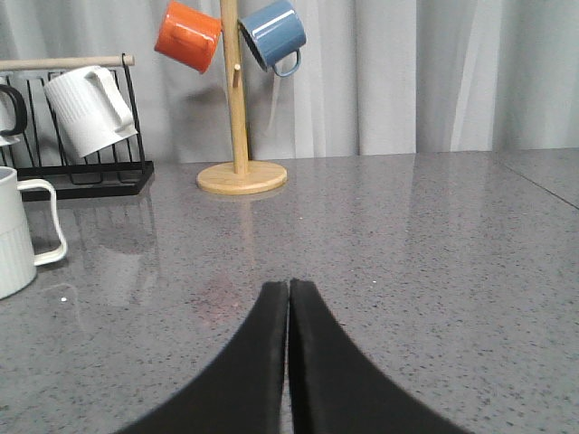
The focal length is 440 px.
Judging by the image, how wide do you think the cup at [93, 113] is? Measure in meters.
roughly 0.085 meters
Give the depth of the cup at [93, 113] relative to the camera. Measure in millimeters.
roughly 557 millimeters
